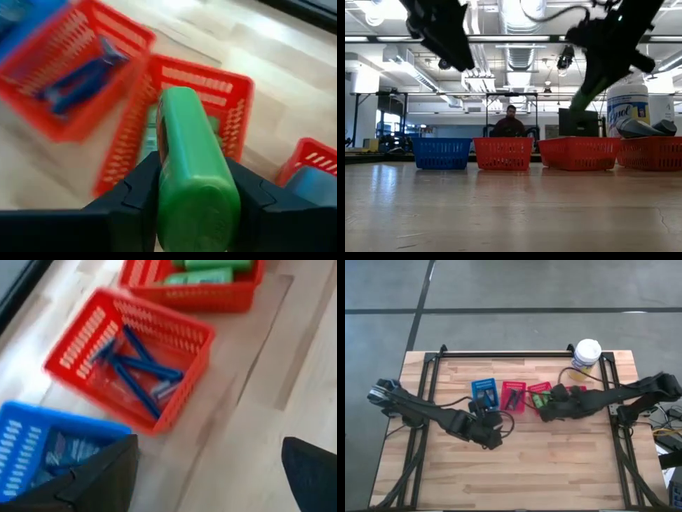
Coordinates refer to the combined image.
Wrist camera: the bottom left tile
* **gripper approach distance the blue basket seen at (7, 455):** 6 in
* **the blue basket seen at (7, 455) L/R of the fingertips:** left
